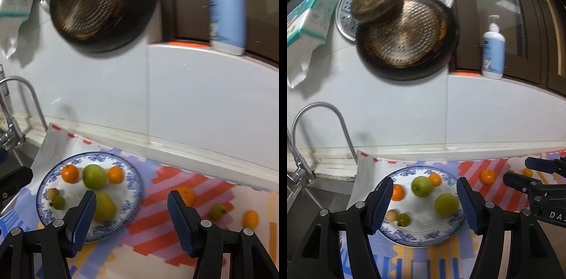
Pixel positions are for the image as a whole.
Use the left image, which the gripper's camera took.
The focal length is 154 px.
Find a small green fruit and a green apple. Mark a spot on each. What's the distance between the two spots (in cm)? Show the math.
Small green fruit: at (217, 210), depth ≈ 21.1 cm
Green apple: at (94, 176), depth ≈ 26.5 cm
Offset in the image plane ≈ 21.2 cm
Depth offset = 26.5 − 21.1 = 5.4 cm
Total distance = √(offset in the image plane² + depth offset²) = √(21.2² + 5.4²) = 21.9 cm
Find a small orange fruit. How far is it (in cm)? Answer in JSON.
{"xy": [250, 219], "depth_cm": 18.3}
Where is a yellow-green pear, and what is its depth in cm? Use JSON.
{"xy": [105, 206], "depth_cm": 21.7}
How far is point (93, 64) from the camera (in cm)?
26.2
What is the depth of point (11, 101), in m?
0.522
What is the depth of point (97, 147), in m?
0.363
